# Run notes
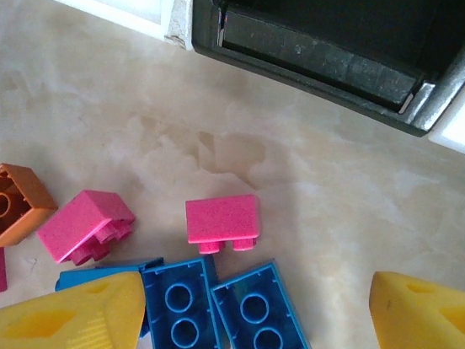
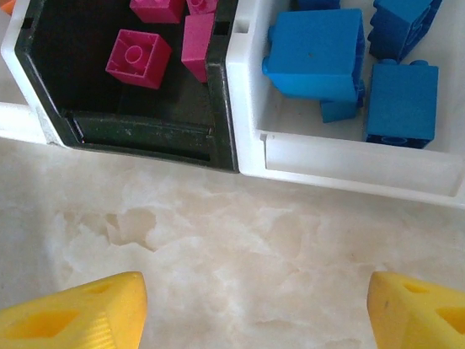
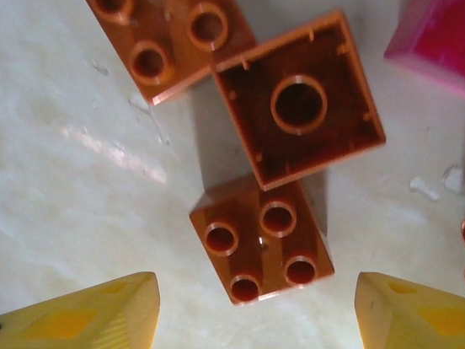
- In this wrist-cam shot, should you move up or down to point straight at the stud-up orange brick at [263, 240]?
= up
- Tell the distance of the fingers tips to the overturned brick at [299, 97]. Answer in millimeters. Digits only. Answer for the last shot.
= 54
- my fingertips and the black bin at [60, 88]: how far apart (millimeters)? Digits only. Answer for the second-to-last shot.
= 172
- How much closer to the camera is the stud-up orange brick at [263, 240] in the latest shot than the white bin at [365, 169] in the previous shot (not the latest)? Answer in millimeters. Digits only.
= 67
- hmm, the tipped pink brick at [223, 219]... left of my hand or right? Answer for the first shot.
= left
